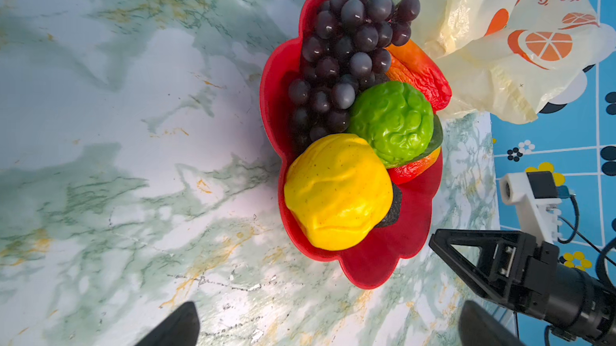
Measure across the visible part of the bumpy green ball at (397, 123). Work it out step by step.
True span ≈ 6.1 cm
Opposite edges: (363, 92), (425, 149)
Span in the image = √((425 − 363)² + (149 − 92)²) = 84 px
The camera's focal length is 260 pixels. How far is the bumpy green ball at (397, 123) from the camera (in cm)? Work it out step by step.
Distance from the camera = focal length × true span ÷ span in the image = 260 × 6.1 ÷ 84 = 18.9 cm
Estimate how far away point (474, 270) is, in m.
0.265
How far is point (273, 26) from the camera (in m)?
0.239
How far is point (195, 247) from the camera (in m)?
0.186
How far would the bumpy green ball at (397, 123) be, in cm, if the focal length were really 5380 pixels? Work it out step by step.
Distance from the camera = focal length × true span ÷ span in the image = 5380 × 6.1 ÷ 84 = 390.7 cm
